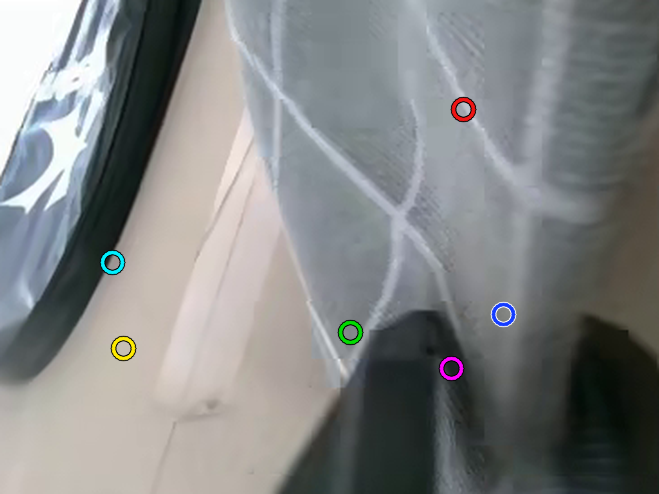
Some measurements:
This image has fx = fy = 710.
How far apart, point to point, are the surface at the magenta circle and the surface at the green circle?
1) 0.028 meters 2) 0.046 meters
2

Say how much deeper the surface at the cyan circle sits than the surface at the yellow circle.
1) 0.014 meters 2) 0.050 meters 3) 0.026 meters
2

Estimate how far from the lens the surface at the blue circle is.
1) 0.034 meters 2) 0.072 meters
2

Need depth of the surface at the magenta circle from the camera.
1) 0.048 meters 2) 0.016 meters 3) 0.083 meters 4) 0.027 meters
3

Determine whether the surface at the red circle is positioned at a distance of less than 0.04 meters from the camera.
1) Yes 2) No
2

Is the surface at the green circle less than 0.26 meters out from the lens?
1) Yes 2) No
1

